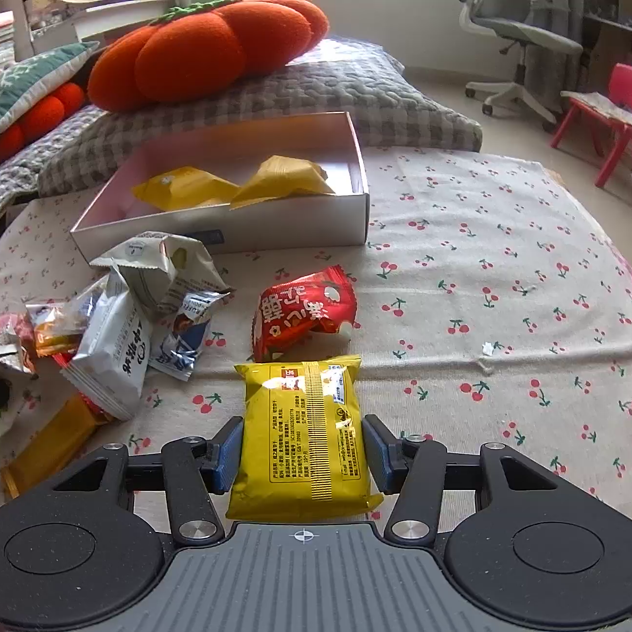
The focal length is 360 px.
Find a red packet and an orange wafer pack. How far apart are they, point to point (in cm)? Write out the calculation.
Red packet: at (304, 311), depth ~ 19.5 cm
Orange wafer pack: at (51, 447), depth ~ 18.0 cm
Difference in the image plane ~ 18.0 cm
Depth difference = 19.5 - 18.0 = 1.5 cm
Straight-line distance = sqrt(difference in the image plane**2 + depth difference**2) = sqrt(18.0**2 + 1.5**2) = 18.1 cm
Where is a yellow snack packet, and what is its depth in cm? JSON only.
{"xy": [304, 437], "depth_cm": 12.6}
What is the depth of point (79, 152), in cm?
39.5
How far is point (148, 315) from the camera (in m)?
0.230
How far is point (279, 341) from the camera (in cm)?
20.0
